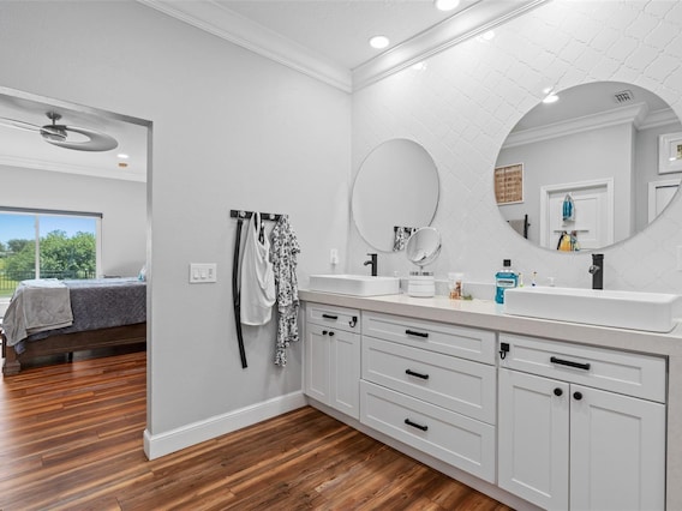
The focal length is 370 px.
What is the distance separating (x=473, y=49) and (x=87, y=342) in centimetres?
481

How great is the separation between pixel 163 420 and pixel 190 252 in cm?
103

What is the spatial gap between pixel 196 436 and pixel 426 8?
3.11 metres

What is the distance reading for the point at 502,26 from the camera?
90.1 inches

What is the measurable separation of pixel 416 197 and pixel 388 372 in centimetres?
130

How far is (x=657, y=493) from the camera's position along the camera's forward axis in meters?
1.31

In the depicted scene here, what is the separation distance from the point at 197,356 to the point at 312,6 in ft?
7.75

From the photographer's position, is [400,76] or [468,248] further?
[400,76]

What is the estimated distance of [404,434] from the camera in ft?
7.12

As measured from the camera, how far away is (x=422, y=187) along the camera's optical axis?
2.76m

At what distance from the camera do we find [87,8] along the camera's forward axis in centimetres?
204

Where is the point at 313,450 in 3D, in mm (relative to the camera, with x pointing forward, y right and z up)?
(2319, -164, -1208)

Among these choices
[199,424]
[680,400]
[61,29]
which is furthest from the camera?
[199,424]

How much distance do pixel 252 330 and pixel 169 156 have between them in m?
1.28

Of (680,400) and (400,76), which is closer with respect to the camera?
(680,400)

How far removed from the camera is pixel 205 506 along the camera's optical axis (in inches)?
71.8

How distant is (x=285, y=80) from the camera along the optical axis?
9.47ft

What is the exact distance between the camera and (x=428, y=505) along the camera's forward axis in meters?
1.80

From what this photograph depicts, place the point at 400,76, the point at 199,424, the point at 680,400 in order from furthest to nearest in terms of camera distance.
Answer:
the point at 400,76
the point at 199,424
the point at 680,400

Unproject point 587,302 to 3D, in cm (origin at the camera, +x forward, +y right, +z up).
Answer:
(150, 102, -20)

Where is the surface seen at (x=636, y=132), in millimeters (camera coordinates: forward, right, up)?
(1816, 1487, 618)

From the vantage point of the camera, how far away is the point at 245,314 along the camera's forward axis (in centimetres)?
260

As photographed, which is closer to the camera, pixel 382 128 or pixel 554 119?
pixel 554 119
